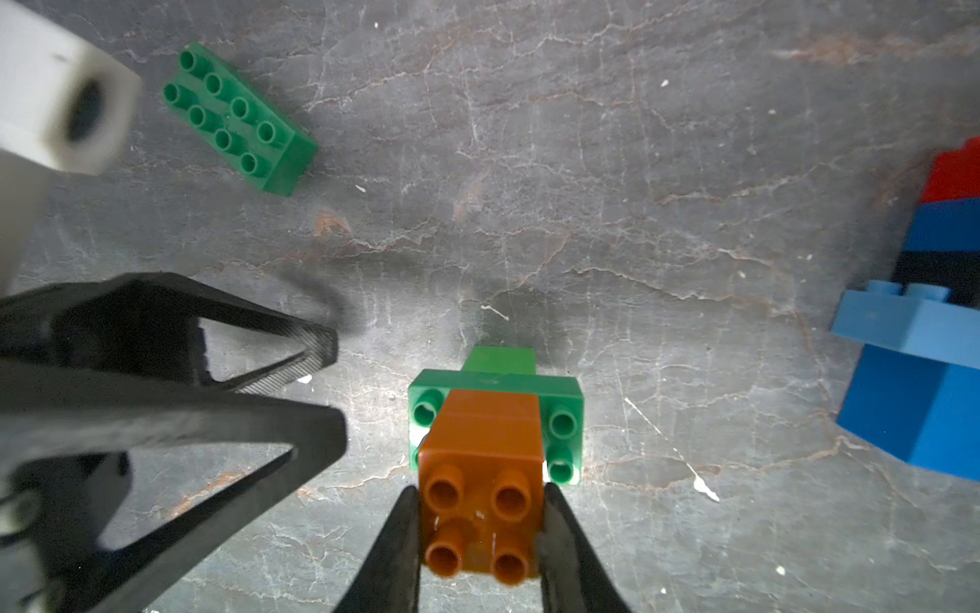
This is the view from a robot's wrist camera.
1. Sideways adjustment for the loose green oblong brick in centimetres?
11.3 cm left
2. Would the gripper still be short of the loose green oblong brick after advancing 18 cm in the direction it points? Return a boolean.
false
